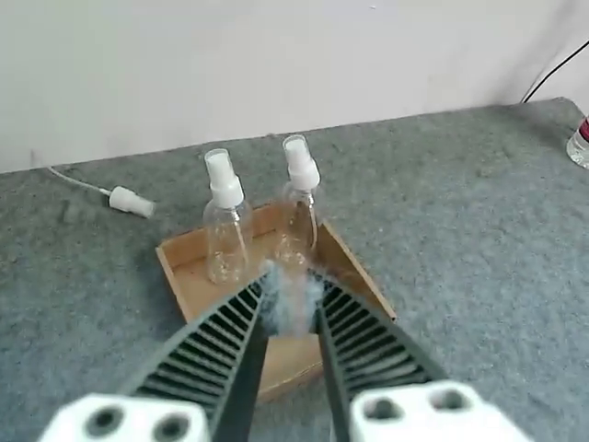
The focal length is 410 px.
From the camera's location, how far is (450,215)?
0.481 m

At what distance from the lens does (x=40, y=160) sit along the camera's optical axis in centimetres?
44.9

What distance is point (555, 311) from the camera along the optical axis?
1.356 feet

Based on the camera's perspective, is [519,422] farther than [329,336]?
Yes

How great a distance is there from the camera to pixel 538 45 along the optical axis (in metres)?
0.589

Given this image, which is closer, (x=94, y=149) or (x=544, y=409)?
(x=544, y=409)

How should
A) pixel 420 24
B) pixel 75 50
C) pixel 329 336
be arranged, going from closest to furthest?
pixel 329 336, pixel 75 50, pixel 420 24

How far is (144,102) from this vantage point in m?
0.444

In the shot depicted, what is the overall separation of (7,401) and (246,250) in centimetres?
22.0

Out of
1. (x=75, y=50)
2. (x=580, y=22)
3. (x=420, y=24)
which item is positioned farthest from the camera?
(x=580, y=22)

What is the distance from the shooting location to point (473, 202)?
0.500 m

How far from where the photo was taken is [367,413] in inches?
3.02

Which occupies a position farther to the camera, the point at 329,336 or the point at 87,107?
the point at 87,107

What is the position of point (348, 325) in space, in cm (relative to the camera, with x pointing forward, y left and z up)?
(10.7, -1.4, -2.7)

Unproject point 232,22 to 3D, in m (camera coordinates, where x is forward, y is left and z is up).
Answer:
(0.417, 0.062, 0.198)

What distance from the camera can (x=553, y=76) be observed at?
65.1 centimetres

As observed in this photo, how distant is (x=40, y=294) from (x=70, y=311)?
1.29 inches

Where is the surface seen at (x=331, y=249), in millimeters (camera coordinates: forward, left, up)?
(395, -36, -27)

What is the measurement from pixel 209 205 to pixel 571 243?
0.410m

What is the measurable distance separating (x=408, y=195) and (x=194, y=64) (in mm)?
280

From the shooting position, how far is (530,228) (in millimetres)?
481

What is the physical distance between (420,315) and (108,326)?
27.8cm

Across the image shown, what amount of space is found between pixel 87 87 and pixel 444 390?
1.437 ft
